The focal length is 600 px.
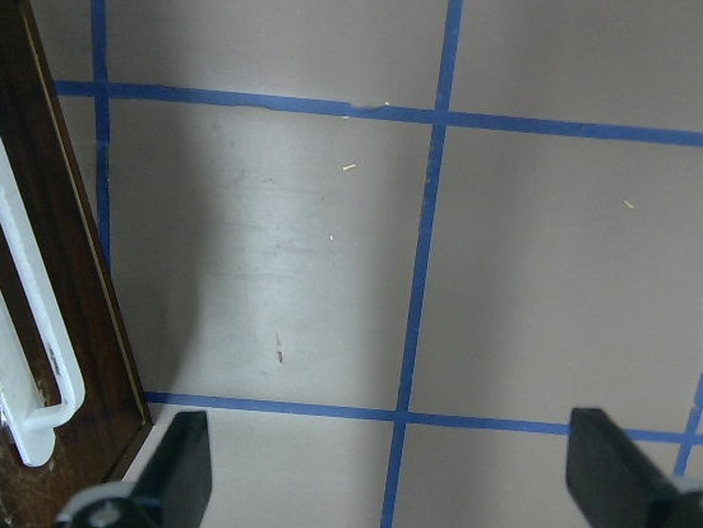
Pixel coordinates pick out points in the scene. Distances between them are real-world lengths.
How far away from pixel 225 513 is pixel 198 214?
0.845 ft

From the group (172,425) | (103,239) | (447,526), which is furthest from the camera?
(447,526)

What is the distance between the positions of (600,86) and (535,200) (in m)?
0.088

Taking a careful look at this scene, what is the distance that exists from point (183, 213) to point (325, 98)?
0.132 m

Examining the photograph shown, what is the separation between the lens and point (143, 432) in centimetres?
45.7

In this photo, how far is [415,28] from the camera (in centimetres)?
40.4

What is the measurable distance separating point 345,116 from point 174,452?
33.1 centimetres

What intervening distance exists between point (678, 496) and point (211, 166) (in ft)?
1.228

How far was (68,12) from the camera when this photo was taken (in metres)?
0.398

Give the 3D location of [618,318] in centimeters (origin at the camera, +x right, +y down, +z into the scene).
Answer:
(20.4, 4.2, 45.9)

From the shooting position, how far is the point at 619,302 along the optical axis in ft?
1.496

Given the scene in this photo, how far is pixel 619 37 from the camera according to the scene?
1.333ft

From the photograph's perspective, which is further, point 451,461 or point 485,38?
point 451,461

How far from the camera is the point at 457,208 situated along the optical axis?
1.430ft

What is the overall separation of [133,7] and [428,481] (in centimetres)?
42.2

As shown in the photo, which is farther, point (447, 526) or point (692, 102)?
point (447, 526)

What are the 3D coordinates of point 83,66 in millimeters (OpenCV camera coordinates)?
(-183, -134, 407)

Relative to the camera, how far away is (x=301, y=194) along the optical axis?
0.432 metres

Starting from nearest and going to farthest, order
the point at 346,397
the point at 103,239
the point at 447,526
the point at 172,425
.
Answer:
the point at 172,425 < the point at 103,239 < the point at 346,397 < the point at 447,526

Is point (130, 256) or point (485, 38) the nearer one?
point (485, 38)

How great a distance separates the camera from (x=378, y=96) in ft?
1.361

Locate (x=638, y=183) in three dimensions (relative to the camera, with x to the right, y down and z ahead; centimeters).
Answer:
(20.6, -5.8, 43.2)

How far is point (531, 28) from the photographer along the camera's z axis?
1.327 ft
